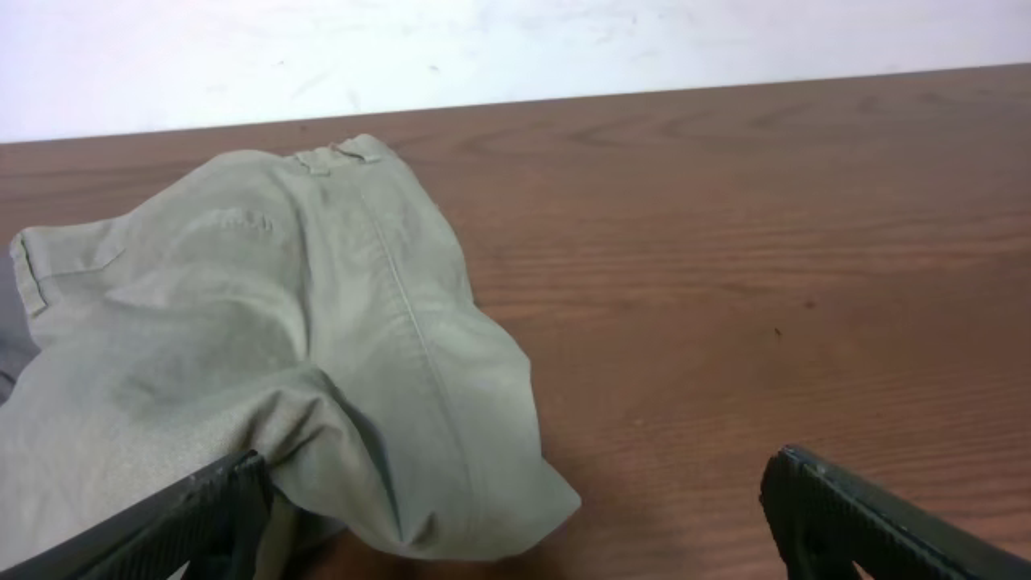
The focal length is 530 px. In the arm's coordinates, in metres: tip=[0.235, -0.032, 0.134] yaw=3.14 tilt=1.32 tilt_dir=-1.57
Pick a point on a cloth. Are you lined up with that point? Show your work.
Cloth: pixel (255, 319)
Where the gripper would land if lowered vertically: below the image
Gap right in the image: about -0.110 m
Gap up in the image: about 0.108 m
Image right, in the arm's axes = (cos(yaw), sin(yaw)) = (cos(3.14), sin(3.14)) = (-1.000, 0.002)
Image up, in the arm's axes = (-sin(yaw), cos(yaw)) = (-0.002, -1.000)
Move = gap right * image right + gap up * image up = -0.110 * (-1.000, 0.002) + 0.108 * (-0.002, -1.000) = (0.110, -0.108) m
Target = tip + move = (0.235, -0.032) + (0.110, -0.108) = (0.345, -0.140) m
Distance to move = sqrt(0.110^2 + (-0.108)^2) = 0.154 m
Lined up (within 0.02 m)? 0.154 >= 0.02, so no
